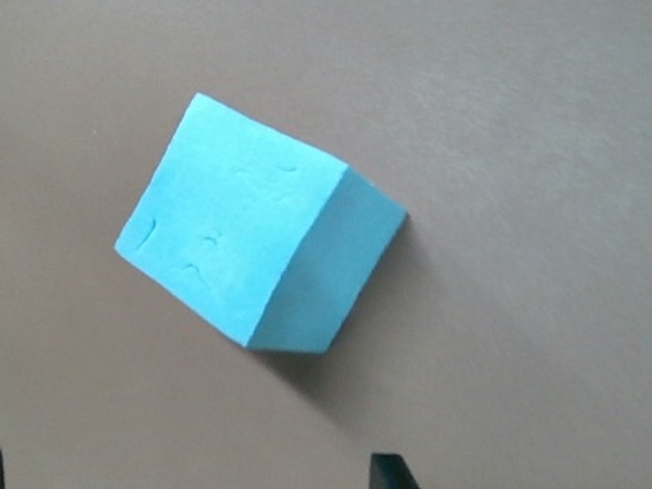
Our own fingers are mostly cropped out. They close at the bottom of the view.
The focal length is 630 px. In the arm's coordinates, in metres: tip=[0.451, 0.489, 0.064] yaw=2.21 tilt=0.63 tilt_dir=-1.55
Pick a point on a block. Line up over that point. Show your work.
Block: pixel (255, 228)
Spot straight below the gripper: (307, 442)
Gap right in the image ≈ 0.012 m (as if seen from straight overhead; perspective puts the point's pixel left of the landing spot)
Gap up in the image ≈ 0.067 m
Image right, in the arm's axes = (cos(yaw), sin(yaw)) = (cos(2.21), sin(2.21)) = (-0.597, 0.803)
Image up, in the arm's axes = (-sin(yaw), cos(yaw)) = (-0.803, -0.597)
Move = gap right * image right + gap up * image up = 0.012 * (-0.597, 0.803) + 0.067 * (-0.803, -0.597) = (-0.061, -0.030) m
Target = tip + move = (0.451, 0.489) + (-0.061, -0.030) = (0.390, 0.459) m
Distance to move = sqrt((-0.061)^2 + (-0.030)^2) = 0.068 m
Lined up already (within 0.02 m)? 0.068 >= 0.02, so no
